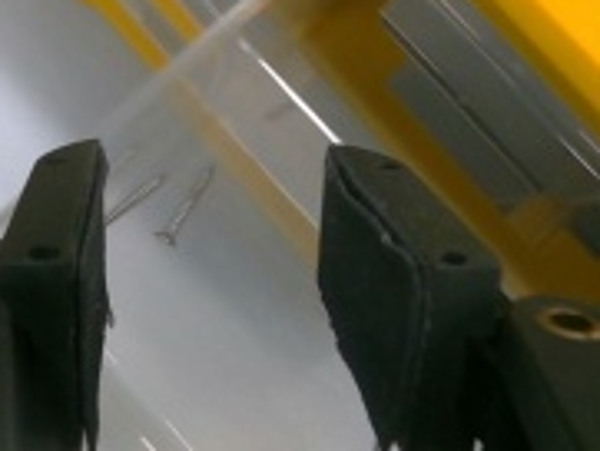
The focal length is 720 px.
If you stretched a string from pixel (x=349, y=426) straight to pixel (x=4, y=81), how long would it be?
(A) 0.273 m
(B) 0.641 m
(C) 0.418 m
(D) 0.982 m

(A)

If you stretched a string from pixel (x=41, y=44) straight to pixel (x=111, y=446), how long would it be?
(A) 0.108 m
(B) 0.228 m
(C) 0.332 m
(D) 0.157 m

(B)

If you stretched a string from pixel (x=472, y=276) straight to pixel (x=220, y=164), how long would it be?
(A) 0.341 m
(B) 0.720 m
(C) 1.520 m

(A)

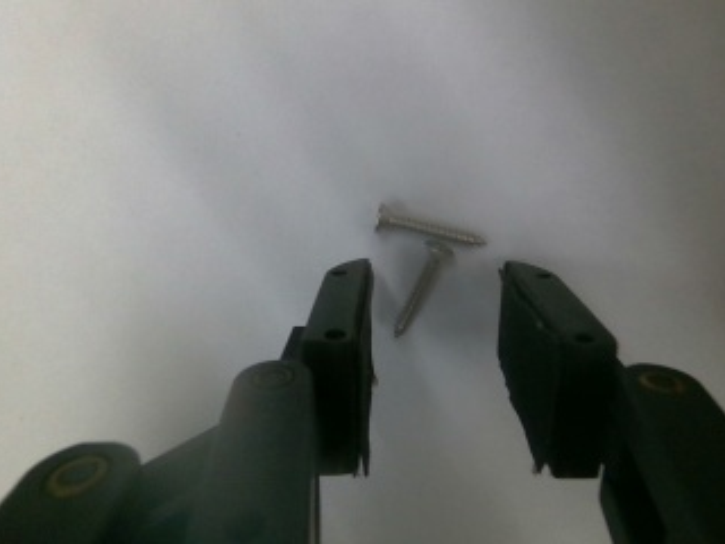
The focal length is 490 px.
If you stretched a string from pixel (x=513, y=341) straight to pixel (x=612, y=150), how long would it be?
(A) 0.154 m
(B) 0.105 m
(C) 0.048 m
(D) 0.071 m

(C)

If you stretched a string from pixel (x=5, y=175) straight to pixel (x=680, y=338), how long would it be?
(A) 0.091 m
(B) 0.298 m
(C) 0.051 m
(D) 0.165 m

(D)

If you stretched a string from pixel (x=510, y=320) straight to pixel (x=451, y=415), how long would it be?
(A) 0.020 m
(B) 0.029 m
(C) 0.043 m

(C)

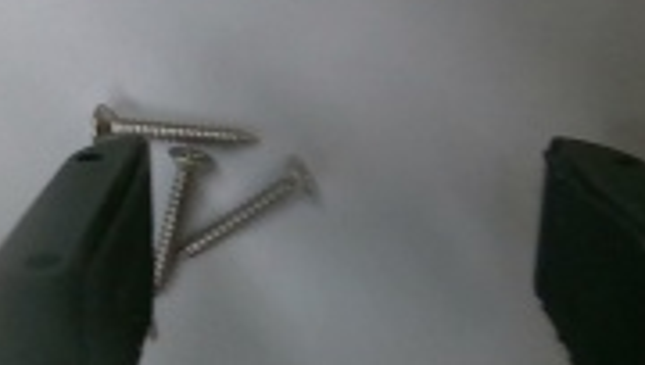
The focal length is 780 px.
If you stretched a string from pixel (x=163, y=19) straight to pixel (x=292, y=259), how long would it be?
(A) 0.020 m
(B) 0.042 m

(B)

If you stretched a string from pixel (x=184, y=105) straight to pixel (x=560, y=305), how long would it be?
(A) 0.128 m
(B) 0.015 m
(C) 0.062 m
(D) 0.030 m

(C)

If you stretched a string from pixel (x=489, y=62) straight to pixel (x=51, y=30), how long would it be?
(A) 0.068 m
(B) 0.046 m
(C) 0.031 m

(A)

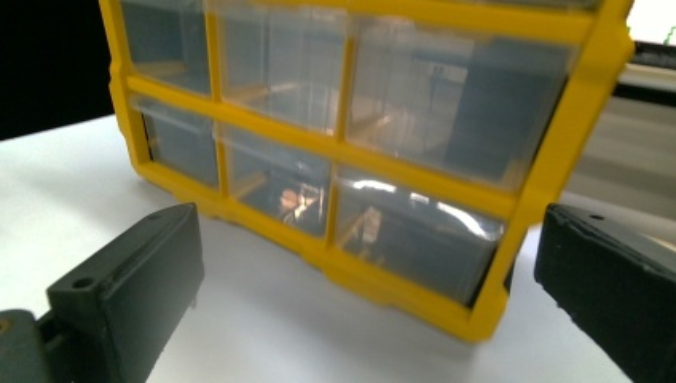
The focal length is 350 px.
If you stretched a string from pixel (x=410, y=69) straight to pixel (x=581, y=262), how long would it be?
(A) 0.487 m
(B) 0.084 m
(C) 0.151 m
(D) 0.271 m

(C)

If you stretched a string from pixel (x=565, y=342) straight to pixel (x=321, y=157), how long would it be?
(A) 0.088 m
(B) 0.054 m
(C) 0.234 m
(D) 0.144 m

(C)

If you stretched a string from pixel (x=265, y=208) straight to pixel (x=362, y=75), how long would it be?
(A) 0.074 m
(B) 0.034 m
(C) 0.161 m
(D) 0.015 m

(C)

